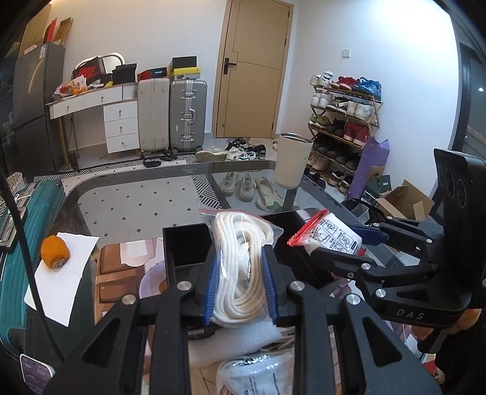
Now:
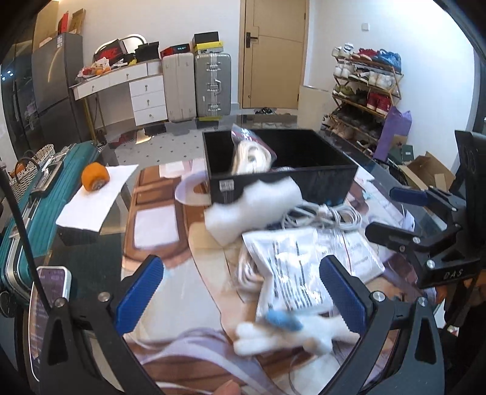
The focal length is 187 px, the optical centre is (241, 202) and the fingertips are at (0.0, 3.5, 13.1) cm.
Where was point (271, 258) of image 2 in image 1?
[248, 390]
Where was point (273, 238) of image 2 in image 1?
[250, 374]
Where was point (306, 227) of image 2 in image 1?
[284, 350]
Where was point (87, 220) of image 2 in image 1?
[54, 310]
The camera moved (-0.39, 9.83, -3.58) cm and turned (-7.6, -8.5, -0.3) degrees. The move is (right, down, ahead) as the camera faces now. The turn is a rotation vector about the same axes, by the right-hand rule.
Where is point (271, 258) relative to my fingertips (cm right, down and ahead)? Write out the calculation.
Match in image 1: (248, 390)
Lens distortion: too large to triangulate
Depth by eye ≈ 14.9 cm
Right of the camera ≈ 2.5 cm
Down from the camera ≈ 4.7 cm
Offset = (right, down, depth) - fingertips = (2.5, 4.7, 14.9) - (0.0, 3.5, 13.1) = (2.5, 1.2, 1.8) cm
Is that point where the fingertips would close? maybe
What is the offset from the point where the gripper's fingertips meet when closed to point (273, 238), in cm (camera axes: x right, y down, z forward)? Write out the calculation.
Match in image 1: (250, 374)
Lens distortion: too large to triangulate
Depth by eye ≈ 16.1 cm
Right of the camera ≈ 2.8 cm
Down from the camera ≈ 3.3 cm
Offset = (right, down, depth) - fingertips = (2.8, 3.3, 16.1) - (0.0, 3.5, 13.1) = (2.8, -0.2, 3.0) cm
Is that point where the fingertips would close? no
